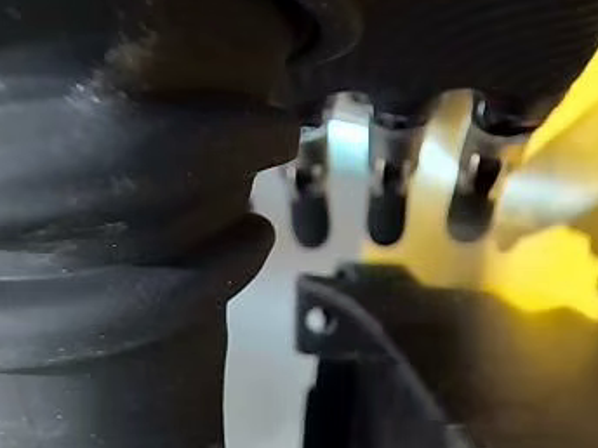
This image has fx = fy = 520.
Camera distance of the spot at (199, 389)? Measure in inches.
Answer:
2.7 inches
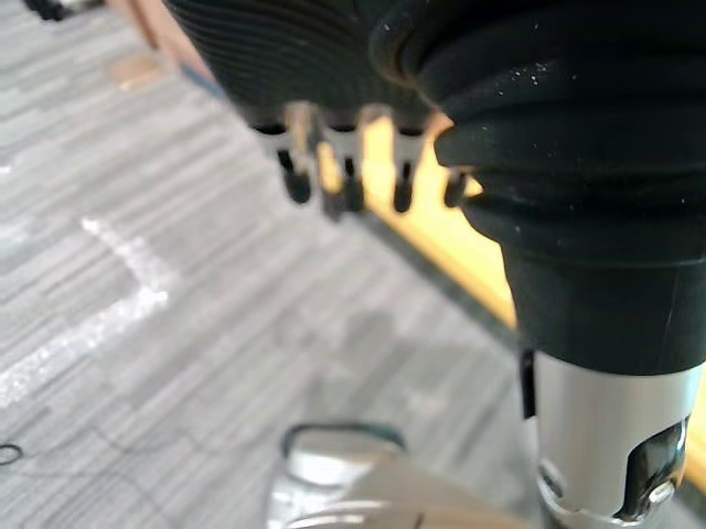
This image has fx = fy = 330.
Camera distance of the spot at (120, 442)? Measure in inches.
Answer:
17.9 inches
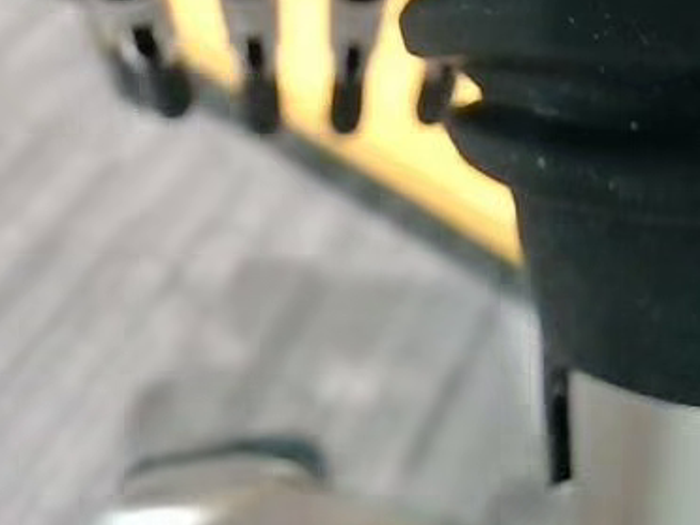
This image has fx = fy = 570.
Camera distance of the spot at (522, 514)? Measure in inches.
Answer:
20.3 inches
